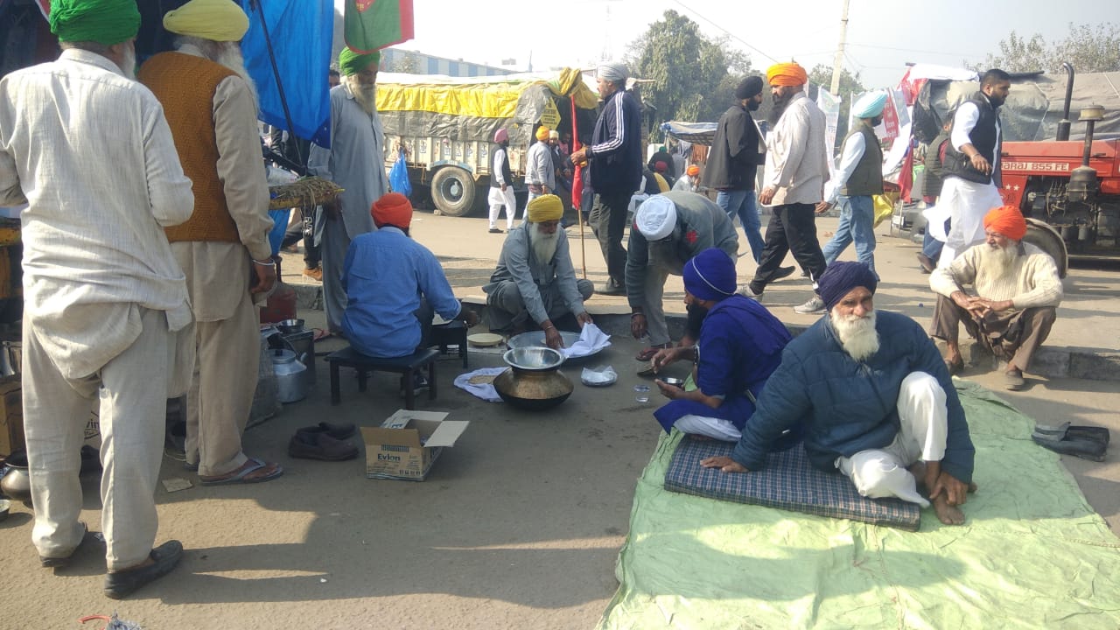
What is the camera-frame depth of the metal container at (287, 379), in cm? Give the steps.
Opposite edges: (286, 348), (293, 403)
Actual size parallel to the image plane: about 33.1 cm
Size in pixels = sqrt((293 - 286)^2 + (403 - 348)^2) = 55 px
Focal length: about 770 px
Distance from the camera = focal length * actual size / size in pixels = 770 * 33.1 / 55 = 463.4 cm
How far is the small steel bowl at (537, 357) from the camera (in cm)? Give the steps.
Opposite edges: (503, 358), (564, 358)
Actual size parallel to the image plane: about 38.7 cm
Size in pixels = 564 - 503 = 61 px
Distance from the camera = focal length * actual size / size in pixels = 770 * 38.7 / 61 = 488.5 cm
